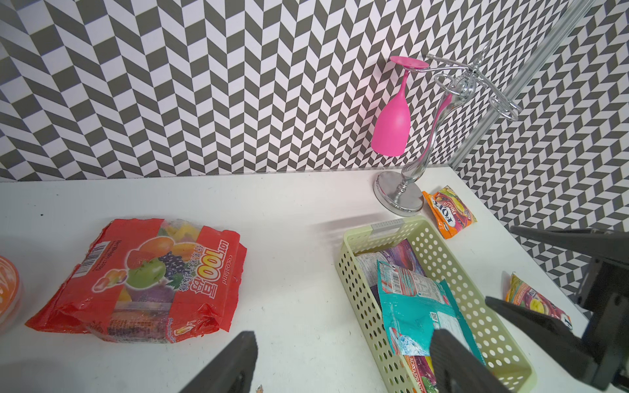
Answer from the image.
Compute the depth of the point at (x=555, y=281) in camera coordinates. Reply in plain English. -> The camera sees the point at (x=555, y=281) at a depth of 677 millimetres.
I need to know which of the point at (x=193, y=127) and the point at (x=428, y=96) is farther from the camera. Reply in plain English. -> Of the point at (x=193, y=127) and the point at (x=428, y=96), the one farther from the camera is the point at (x=428, y=96).
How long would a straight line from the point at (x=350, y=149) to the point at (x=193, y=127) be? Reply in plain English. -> The 3D distance between the point at (x=350, y=149) and the point at (x=193, y=127) comes to 361 millimetres.
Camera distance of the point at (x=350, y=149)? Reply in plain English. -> The estimated depth of the point at (x=350, y=149) from the camera is 594 millimetres.
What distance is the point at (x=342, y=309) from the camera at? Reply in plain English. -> The point at (x=342, y=309) sits 378 millimetres from the camera.
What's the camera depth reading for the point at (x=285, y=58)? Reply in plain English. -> The z-distance from the camera to the point at (x=285, y=58) is 375 millimetres.
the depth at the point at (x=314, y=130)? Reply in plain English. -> In camera coordinates, the point at (x=314, y=130) has a depth of 506 millimetres.
